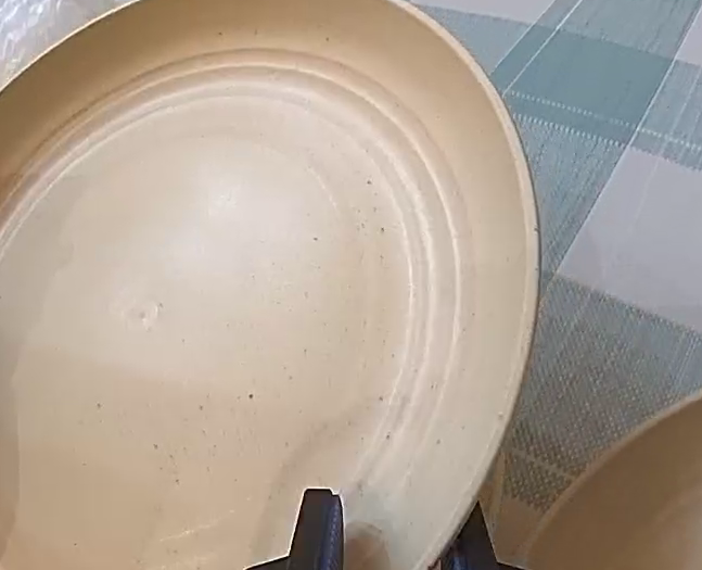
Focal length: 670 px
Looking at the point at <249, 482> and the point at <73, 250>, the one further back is the point at <73, 250>.
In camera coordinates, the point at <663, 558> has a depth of 138 millimeters.
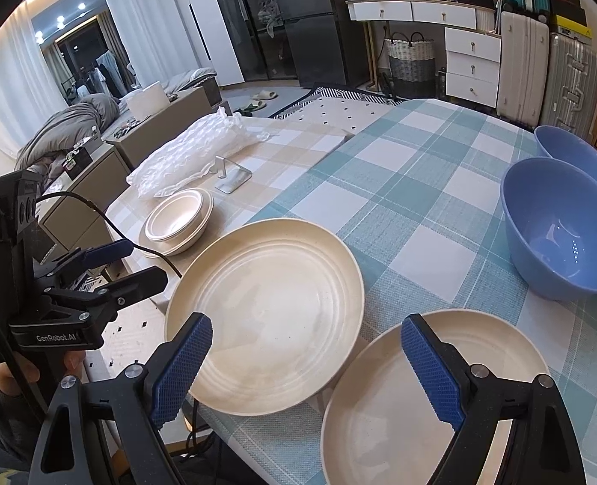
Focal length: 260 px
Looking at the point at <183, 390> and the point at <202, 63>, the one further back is the point at <202, 63>.
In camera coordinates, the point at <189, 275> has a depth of 274 millimeters.
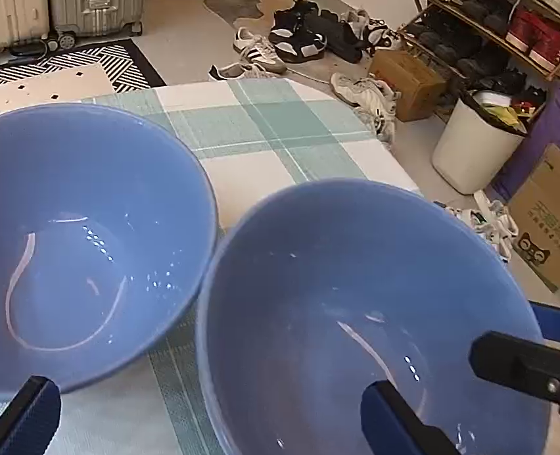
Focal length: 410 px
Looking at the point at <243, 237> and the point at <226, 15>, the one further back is the point at <226, 15>.
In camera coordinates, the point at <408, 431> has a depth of 79 millimeters.
